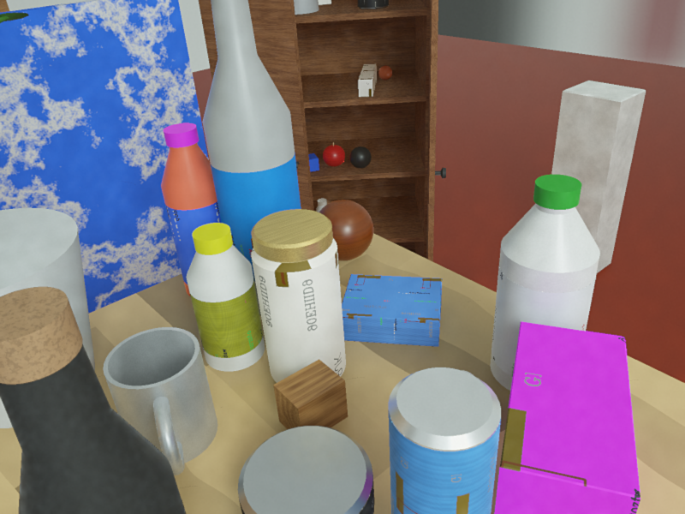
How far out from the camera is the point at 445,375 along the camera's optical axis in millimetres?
291

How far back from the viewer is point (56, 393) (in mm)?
192

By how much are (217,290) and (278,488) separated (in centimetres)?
16.6

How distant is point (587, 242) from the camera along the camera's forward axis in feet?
1.320

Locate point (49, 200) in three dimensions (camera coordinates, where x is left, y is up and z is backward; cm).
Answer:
(43.1, 8.2, -86.0)

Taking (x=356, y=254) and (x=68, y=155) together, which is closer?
(x=356, y=254)

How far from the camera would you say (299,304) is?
16.74 inches

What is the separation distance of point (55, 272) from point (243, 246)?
162 mm

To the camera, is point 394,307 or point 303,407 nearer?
point 303,407

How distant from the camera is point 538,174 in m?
2.810

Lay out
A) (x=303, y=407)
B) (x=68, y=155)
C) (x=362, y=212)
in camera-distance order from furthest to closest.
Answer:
(x=68, y=155), (x=362, y=212), (x=303, y=407)

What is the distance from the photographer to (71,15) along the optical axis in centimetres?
79.2

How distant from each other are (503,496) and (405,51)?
1745mm

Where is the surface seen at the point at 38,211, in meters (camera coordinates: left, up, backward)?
(0.257, 0.039, -0.495)

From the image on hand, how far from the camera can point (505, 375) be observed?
46.2 centimetres

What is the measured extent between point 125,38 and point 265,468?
27.85 inches

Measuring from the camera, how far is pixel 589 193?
6.208 ft
